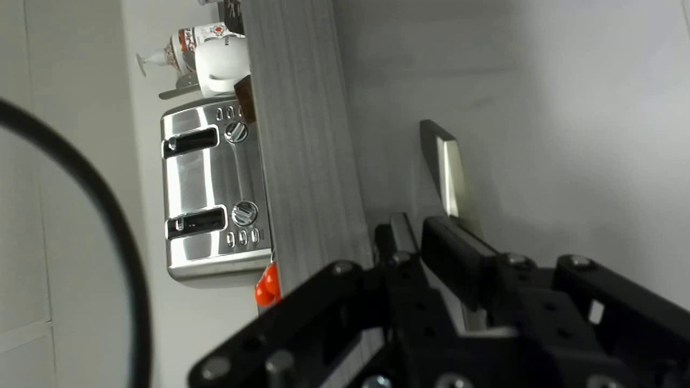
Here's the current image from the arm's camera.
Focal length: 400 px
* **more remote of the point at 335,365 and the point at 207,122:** the point at 207,122
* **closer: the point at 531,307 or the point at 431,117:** the point at 531,307
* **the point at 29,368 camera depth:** 63cm
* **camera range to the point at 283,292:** 15cm
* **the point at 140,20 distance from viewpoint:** 80cm
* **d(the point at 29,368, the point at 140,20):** 66cm
